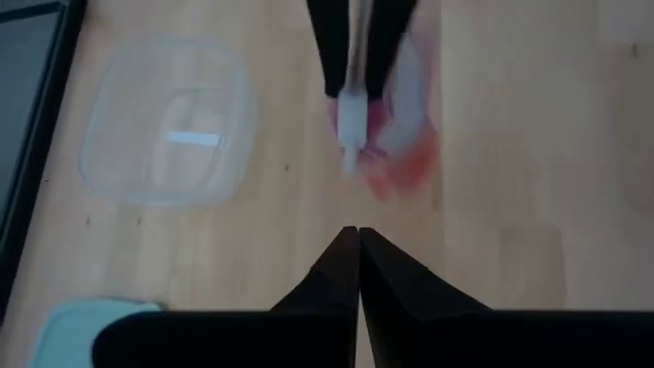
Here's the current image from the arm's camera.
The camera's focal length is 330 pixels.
The camera's distance to pixel (445, 190) comes out to 28 centimeters.
The straight-line distance between pixel (125, 121) and pixel (489, 165) is 40 centimeters.
From the viewpoint of this photo, pixel (181, 235) is 34 centimeters away.
Looking through the camera, pixel (588, 188) is about 25 centimeters away.
Along the camera's viewing axis, pixel (67, 80) is 44 centimeters out.
